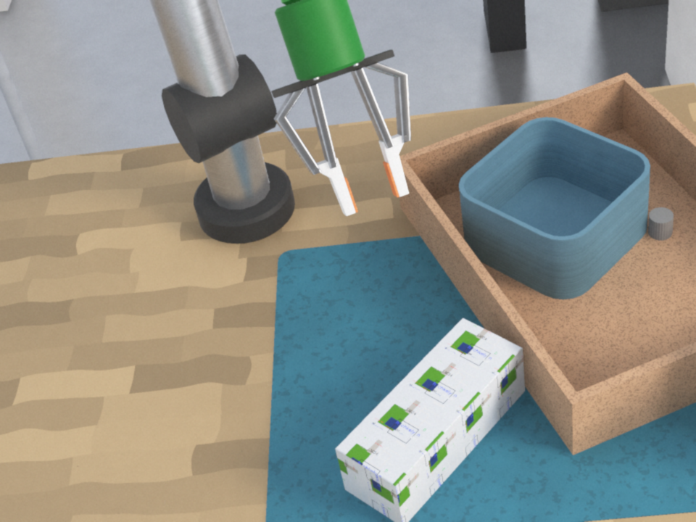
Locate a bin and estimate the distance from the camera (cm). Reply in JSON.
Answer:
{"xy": [557, 200], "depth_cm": 133.5}

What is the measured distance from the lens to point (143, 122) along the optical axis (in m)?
2.71

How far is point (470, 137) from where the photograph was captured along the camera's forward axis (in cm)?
133.0

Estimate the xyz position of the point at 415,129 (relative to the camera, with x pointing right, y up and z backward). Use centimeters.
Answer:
(8.5, 16.6, -147.6)

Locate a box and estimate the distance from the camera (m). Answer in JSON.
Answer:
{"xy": [431, 420], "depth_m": 1.060}

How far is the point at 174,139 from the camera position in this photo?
2647mm

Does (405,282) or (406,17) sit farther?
(406,17)

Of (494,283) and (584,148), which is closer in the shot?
(494,283)

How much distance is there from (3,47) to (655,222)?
7.282 feet

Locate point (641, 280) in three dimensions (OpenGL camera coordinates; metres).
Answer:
(0.309, -0.020, -1.232)

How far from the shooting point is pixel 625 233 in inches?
48.81

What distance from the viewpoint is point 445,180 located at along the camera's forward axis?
1.36 m

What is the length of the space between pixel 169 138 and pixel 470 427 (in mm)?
1704

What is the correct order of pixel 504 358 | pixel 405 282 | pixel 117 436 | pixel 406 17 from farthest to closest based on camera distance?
pixel 406 17, pixel 405 282, pixel 117 436, pixel 504 358

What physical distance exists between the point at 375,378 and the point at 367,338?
56 mm

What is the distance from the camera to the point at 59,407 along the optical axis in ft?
4.02

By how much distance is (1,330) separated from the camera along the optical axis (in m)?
1.32

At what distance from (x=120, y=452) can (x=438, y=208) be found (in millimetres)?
415

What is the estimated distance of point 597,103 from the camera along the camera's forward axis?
137.2 centimetres
